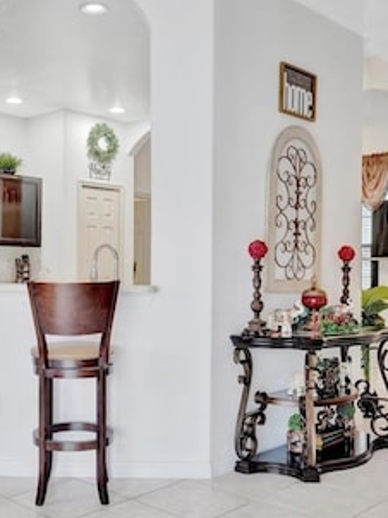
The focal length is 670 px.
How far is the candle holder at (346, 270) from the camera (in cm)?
422.1
